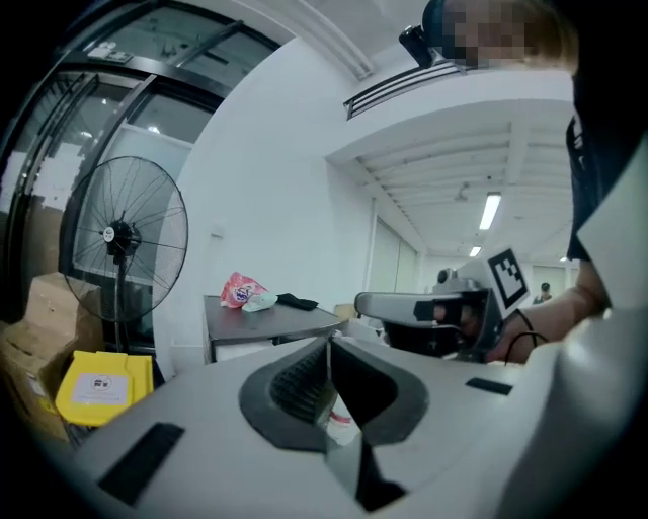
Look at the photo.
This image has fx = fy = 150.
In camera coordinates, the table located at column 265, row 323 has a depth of 53.1 centimeters.
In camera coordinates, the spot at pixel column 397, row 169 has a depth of 194.7 centimeters.
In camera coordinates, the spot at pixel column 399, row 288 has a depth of 406.1 centimeters.
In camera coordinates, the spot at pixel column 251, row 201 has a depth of 112.0 centimeters.
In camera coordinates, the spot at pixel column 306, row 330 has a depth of 54.0 centimeters.
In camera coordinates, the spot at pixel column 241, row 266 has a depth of 110.3 centimeters.
